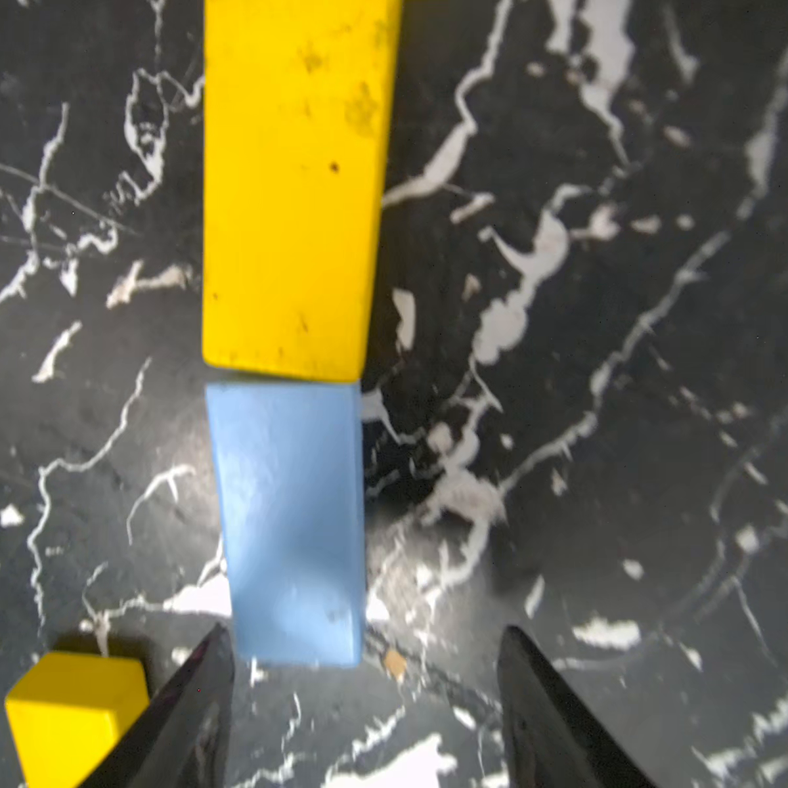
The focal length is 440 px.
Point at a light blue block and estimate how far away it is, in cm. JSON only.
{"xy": [283, 428], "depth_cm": 8.4}
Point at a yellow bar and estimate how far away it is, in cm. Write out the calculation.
Position in the image: (301, 58)
Edge pixels: (204, 189), (381, 191)
Apparent span = √((381 − 204)² + (191 − 189)²) = 177 px
Physical span ≈ 3.0 cm
Distance = focal length × physical span ÷ apparent span = 440 × 3.0 ÷ 177 = 7.5 cm
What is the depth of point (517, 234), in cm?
8.4
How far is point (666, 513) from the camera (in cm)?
9.6
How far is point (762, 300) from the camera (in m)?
0.08
